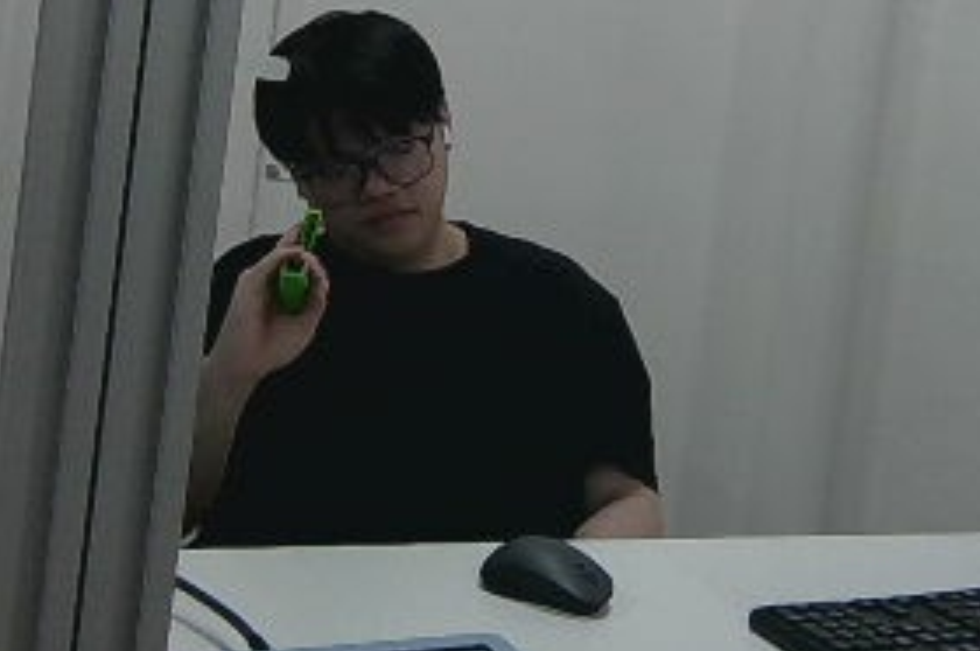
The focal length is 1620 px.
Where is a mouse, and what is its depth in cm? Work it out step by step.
Location: (544, 572)
Edges: (491, 556), (610, 588)
Apparent span = sqrt((610 - 491)^2 + (588 - 556)^2) = 123 px
Real span ≈ 9.5 cm
Depth = focal length * real span / apparent span = 1620 * 9.5 / 123 = 125.1 cm
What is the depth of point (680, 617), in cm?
125.5
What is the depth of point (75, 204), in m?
0.521
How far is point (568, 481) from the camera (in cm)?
162.8
